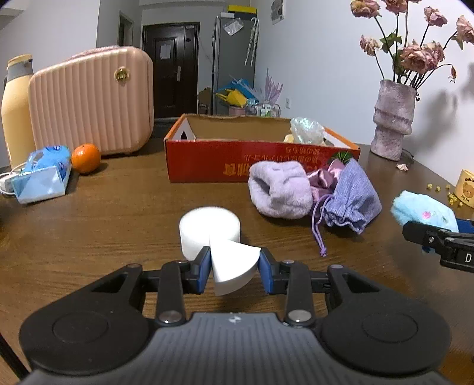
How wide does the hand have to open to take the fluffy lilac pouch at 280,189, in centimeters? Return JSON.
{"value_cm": 9.0}
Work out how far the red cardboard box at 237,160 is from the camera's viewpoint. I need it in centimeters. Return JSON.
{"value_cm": 32.8}
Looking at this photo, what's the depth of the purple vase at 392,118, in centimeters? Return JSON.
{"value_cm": 48.9}
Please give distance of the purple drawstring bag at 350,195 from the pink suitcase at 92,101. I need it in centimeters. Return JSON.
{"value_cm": 48.2}
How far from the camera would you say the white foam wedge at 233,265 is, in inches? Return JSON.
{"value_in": 5.3}
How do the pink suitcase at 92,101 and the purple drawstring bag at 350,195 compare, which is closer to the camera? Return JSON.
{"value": "purple drawstring bag"}
